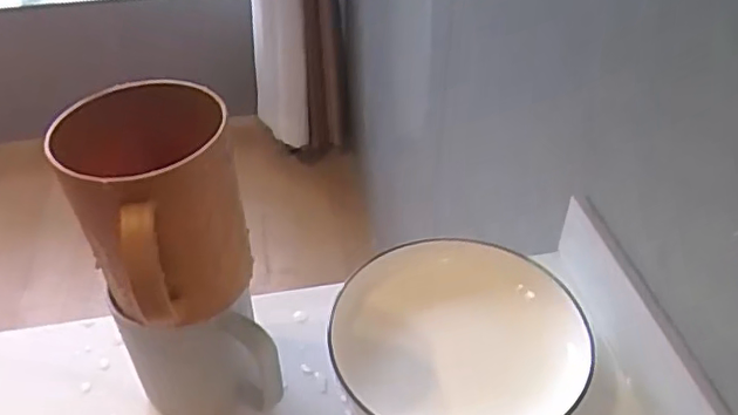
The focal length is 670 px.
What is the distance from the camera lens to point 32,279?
5.834ft

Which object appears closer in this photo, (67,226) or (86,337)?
(86,337)

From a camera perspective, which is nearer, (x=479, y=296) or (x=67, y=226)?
(x=479, y=296)

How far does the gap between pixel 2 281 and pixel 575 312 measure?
1.734m

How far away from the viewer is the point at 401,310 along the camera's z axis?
482 mm

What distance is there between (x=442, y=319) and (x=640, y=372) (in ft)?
0.455

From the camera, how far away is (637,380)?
451 mm

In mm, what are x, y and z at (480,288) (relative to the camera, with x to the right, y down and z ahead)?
(79, 57, 468)

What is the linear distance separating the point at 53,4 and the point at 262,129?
2.110ft

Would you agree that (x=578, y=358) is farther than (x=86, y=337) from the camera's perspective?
No

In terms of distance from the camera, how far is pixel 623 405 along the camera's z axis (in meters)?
0.440

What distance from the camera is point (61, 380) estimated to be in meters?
0.459

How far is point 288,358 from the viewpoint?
0.477 metres

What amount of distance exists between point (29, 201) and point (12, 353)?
147.3 centimetres

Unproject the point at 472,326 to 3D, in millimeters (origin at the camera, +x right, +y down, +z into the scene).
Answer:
(70, 80, 448)

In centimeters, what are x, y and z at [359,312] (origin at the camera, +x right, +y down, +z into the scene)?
(-0.7, 7.6, 48.2)

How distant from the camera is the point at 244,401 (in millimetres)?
427

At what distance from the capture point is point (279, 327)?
497 mm

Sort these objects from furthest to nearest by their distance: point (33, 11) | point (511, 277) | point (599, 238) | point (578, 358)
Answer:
1. point (33, 11)
2. point (599, 238)
3. point (511, 277)
4. point (578, 358)

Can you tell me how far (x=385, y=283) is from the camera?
496mm

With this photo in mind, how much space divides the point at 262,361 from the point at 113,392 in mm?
130

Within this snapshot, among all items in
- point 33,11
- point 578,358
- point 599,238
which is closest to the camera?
point 578,358

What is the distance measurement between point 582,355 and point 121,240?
285mm
